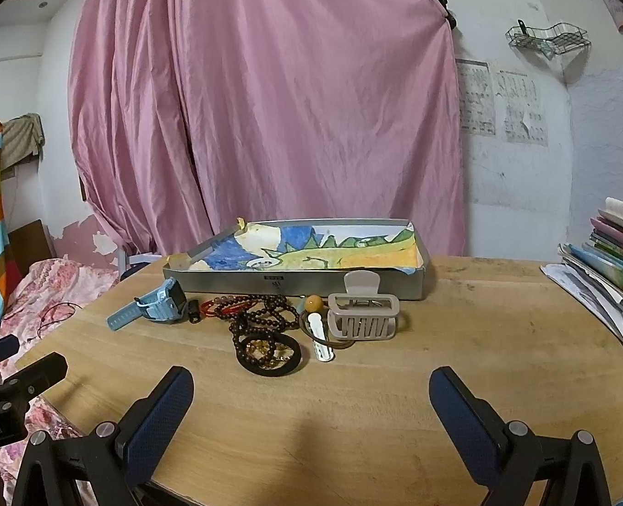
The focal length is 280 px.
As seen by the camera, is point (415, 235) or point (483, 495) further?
point (415, 235)

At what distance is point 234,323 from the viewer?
0.849 ft

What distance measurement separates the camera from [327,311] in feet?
0.89

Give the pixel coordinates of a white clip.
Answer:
[320, 349]

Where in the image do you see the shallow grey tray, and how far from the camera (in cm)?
(297, 285), 31.2 cm

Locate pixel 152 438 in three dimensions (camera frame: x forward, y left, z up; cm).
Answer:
(6.1, 4.9, -5.4)

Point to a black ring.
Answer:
(269, 356)

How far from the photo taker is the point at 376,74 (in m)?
0.76

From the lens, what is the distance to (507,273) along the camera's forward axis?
0.33 metres

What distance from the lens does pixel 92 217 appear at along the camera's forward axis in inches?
57.66

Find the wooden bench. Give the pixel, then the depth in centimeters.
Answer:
[361, 427], 14.9 centimeters

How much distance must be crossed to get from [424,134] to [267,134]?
536mm

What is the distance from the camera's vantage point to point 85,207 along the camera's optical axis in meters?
1.46

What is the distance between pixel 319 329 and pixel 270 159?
33.72 inches

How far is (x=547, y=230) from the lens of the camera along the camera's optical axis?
2.625ft

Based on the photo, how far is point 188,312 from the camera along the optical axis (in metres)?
0.30

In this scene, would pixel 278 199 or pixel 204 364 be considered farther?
pixel 278 199

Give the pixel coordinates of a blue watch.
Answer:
(150, 309)

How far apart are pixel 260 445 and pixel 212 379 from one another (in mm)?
80

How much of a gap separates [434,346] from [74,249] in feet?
7.90

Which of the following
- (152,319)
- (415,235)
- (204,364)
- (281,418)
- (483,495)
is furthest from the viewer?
(415,235)

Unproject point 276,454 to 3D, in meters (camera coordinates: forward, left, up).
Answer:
(0.135, 0.021, -0.118)
